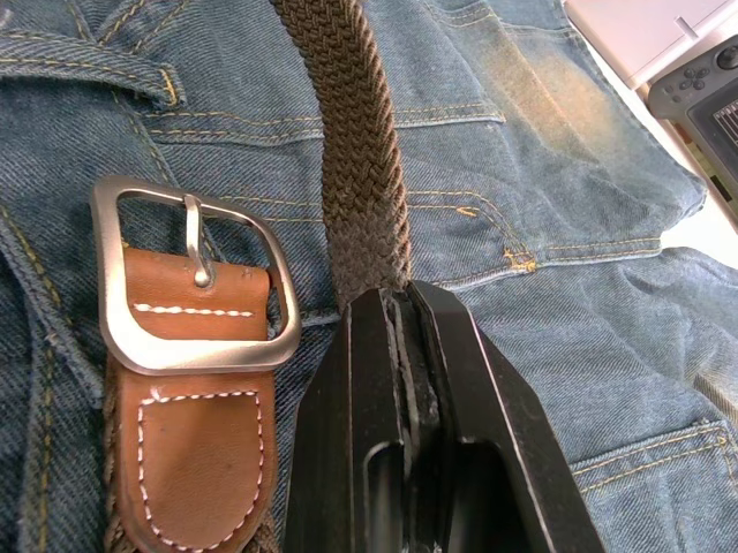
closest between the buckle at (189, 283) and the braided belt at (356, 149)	The buckle
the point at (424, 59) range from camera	0.244 meters
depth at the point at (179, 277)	0.094 meters
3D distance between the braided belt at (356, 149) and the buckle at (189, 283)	0.056 meters
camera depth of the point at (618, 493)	0.170 meters
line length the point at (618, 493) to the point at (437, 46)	0.237 meters
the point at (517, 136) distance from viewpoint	0.262 meters
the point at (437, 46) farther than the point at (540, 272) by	0.058 meters
